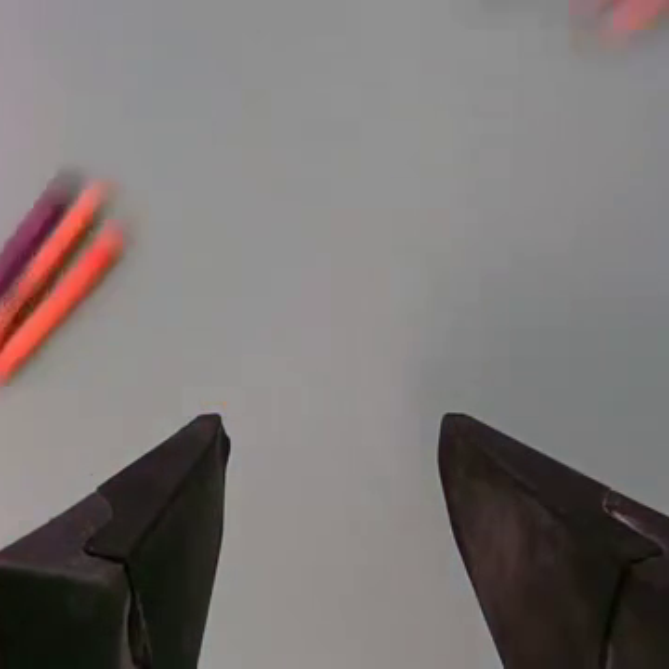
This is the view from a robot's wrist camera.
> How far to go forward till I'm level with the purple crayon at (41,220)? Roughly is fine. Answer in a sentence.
Measured along the approach axis, the fingertips are short of the purple crayon at (41,220) by 15 cm.
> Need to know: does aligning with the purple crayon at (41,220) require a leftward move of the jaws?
yes
